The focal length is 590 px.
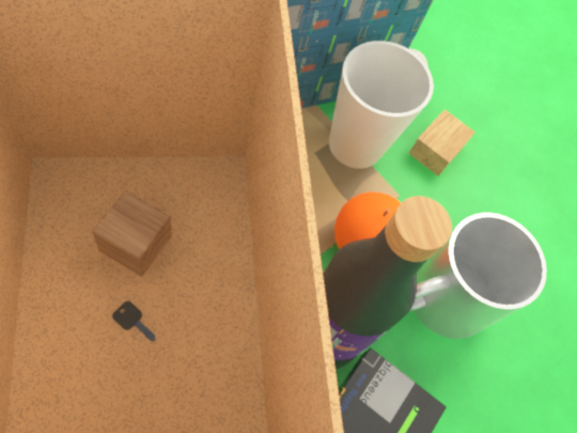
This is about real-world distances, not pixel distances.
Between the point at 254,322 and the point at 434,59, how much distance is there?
0.366 meters

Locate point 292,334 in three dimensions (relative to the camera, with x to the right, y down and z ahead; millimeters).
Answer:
(2, 69, 351)

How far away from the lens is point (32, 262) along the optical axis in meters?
0.490

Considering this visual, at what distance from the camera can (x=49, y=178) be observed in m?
0.524

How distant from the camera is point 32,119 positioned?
47.7 centimetres

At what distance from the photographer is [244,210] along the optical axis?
1.773 ft

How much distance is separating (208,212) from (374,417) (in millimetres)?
223

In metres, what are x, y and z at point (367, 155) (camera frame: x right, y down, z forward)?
(0.074, -0.057, 0.554)

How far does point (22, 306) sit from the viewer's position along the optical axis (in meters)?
0.474

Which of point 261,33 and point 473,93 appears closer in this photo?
point 261,33

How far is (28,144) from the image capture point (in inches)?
20.08

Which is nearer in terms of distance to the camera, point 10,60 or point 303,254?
point 303,254

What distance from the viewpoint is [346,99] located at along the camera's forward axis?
0.498 m

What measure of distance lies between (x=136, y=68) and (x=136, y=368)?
230 millimetres

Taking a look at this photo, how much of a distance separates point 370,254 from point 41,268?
11.51 inches

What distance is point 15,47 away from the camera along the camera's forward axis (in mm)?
402

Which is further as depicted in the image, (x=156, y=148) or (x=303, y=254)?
(x=156, y=148)

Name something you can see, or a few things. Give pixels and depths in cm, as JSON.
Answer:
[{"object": "cup", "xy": [381, 89], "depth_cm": 55.8}, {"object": "mug", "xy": [486, 269], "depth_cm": 53.9}, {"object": "block", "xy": [133, 233], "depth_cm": 46.8}, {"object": "key", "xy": [131, 319], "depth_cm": 48.0}]
